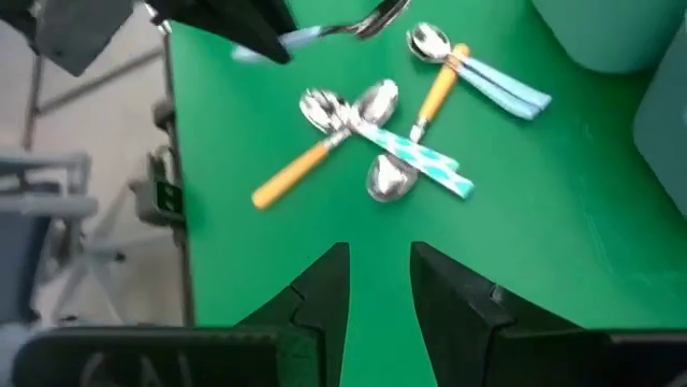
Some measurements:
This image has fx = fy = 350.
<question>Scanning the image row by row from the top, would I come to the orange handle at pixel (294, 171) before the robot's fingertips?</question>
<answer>Yes.</answer>
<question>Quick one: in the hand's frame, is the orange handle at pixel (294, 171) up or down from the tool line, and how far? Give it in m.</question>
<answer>The gripper should go 0.048 metres down.</answer>
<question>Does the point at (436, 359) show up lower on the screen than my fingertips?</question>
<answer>Yes.</answer>
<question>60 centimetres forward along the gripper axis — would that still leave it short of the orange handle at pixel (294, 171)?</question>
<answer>no</answer>
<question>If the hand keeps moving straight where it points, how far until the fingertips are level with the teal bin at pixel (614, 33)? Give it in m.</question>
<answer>Approx. 0.193 metres.</answer>
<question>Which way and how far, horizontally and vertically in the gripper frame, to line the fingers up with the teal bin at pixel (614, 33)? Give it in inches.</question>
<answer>You'd move 7.6 inches right and 3.2 inches up.</answer>
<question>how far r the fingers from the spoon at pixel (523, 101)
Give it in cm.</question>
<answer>It's 27.9 centimetres.</answer>
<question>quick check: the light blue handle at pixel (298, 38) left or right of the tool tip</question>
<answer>left</answer>
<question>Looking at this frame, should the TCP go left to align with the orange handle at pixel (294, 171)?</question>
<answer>yes</answer>
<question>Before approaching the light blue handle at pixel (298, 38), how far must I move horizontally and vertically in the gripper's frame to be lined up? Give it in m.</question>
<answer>Shift 0.041 metres left and 0.073 metres up.</answer>
